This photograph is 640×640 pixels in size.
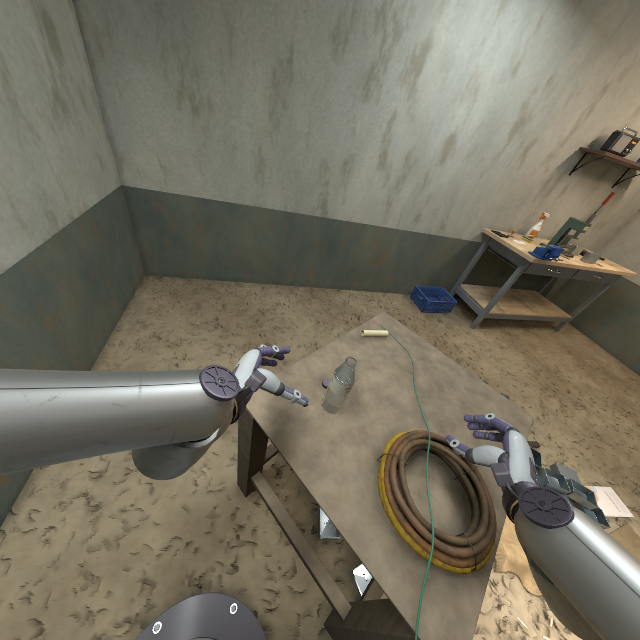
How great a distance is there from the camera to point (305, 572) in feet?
3.47

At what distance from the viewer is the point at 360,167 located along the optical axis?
6.596 feet

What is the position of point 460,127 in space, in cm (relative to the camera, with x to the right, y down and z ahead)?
(109.9, -150.6, 195.6)

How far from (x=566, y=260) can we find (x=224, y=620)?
11.293 feet

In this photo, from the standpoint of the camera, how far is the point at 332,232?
2.33 m

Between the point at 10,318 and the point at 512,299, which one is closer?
the point at 10,318

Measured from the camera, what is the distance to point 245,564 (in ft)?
3.40

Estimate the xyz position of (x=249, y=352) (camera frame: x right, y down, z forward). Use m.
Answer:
(-0.129, 0.059, 0.456)

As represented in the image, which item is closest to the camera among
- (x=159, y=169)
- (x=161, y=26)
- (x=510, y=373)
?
(x=161, y=26)

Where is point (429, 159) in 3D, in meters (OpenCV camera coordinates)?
(0.907, -1.329, 2.070)

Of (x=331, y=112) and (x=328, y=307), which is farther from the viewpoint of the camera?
(x=328, y=307)

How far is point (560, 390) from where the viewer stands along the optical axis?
232.6 centimetres

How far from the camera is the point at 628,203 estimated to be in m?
2.77

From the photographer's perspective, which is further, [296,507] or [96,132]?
[96,132]

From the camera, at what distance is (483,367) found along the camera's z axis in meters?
2.33

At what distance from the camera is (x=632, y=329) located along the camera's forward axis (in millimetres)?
2872

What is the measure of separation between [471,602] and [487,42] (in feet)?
9.14

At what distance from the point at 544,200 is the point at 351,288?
212.9 cm

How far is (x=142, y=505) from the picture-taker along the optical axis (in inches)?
43.46

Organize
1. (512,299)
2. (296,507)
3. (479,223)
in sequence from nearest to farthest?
(296,507) → (479,223) → (512,299)

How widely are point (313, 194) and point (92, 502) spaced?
228.2 cm

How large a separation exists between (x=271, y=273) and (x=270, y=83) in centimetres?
139.1

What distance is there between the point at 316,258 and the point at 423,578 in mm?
2286
